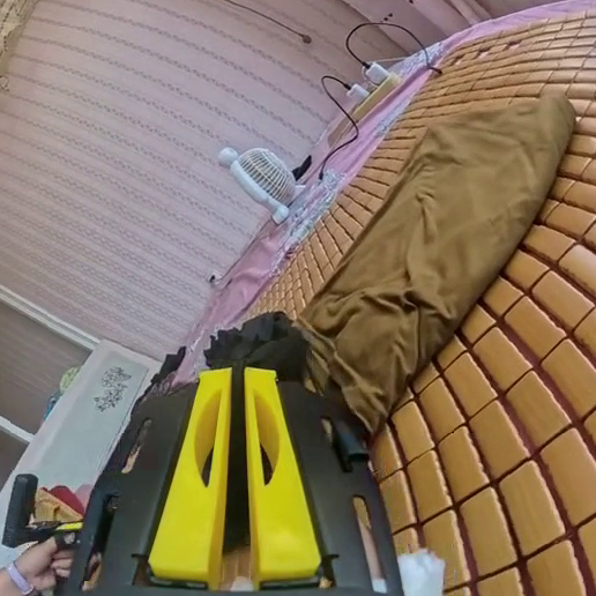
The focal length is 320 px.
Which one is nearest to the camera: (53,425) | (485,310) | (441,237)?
(485,310)

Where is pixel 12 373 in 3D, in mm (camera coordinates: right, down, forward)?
(-1954, 429, 1606)

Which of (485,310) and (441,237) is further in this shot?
(441,237)

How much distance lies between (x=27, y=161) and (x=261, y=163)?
173.4 cm

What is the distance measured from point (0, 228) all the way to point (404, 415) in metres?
2.78

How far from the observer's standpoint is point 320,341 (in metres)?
0.38

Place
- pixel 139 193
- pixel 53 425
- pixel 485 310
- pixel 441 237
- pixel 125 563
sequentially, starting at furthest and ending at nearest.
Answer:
pixel 139 193, pixel 53 425, pixel 441 237, pixel 485 310, pixel 125 563

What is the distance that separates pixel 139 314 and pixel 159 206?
82.9 centimetres

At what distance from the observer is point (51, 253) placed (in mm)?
1896

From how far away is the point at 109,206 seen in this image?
71.51 inches

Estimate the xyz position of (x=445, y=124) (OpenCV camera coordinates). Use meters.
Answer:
(0.185, -0.217, 0.363)

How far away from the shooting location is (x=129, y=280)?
2061 millimetres

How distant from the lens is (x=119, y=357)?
2.15 metres

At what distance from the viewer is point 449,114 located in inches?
17.64

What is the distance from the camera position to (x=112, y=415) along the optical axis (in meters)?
1.72

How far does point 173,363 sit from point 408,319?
5.556 feet

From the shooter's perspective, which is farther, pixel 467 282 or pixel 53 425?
pixel 53 425

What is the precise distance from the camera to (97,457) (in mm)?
1437

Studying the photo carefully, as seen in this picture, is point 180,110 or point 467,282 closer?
point 467,282

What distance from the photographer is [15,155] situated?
1543 millimetres

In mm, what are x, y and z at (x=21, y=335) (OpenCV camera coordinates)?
(-2083, 183, 1861)

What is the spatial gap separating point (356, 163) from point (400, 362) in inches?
25.66

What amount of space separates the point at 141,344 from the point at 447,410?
8.188 ft
